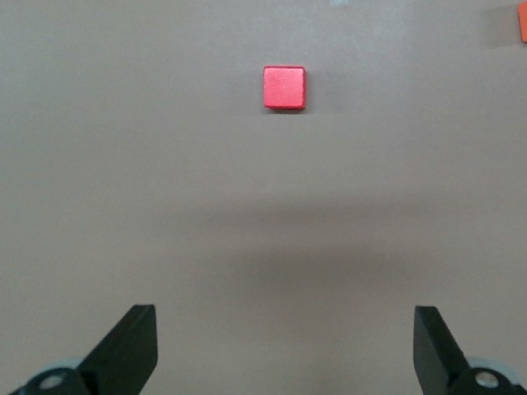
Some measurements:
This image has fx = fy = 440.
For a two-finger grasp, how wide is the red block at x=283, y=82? About 4.8 centimeters
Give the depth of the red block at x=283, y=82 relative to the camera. About 51.7 centimeters
